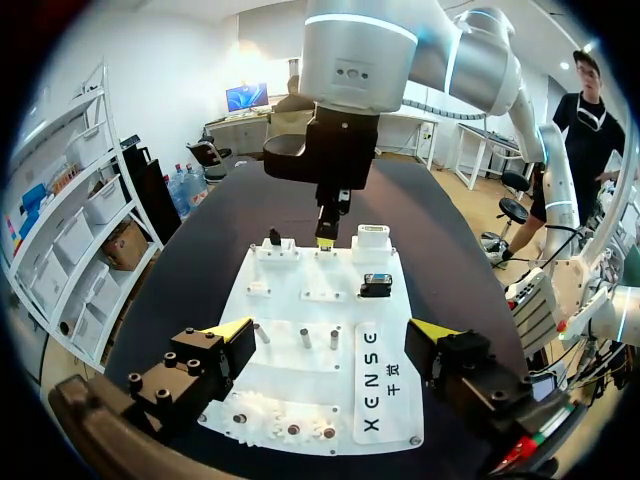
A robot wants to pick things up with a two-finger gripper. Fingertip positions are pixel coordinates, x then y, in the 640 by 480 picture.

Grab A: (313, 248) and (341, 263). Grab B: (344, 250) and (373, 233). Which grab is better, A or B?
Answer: B

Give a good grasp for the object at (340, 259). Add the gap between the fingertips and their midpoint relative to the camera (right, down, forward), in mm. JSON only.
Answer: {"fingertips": [[326, 244], [327, 268]], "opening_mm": 56, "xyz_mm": [-4, 18, 340]}

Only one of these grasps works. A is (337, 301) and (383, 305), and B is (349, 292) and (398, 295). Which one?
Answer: B

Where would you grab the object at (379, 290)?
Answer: [[355, 289], [393, 293]]

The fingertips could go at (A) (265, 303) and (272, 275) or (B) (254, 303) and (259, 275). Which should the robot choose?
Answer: B

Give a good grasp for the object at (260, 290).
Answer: [[255, 300], [260, 278]]

